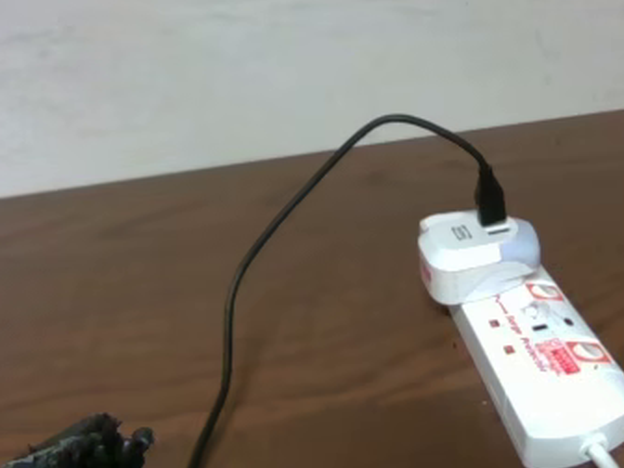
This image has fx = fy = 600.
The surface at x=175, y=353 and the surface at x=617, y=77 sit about 52 cm from each other.
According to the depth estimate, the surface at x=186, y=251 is 49 cm from the camera.
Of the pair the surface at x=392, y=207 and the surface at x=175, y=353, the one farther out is the surface at x=392, y=207.
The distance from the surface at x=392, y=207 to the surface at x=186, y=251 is 17 cm.
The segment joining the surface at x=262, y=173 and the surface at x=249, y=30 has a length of 13 cm.
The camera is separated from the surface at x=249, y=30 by 56 cm.
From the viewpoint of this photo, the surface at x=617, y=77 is 60 cm away.
